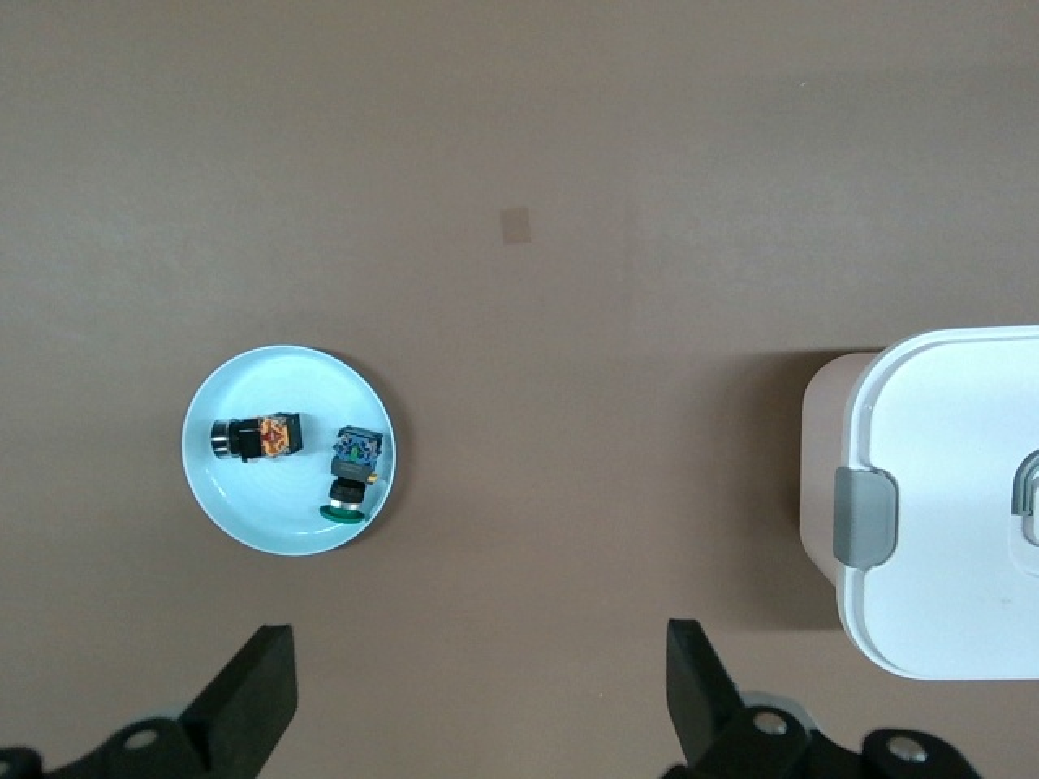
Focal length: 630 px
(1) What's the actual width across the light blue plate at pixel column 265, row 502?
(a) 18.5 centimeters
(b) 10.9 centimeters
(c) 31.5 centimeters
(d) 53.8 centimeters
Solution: a
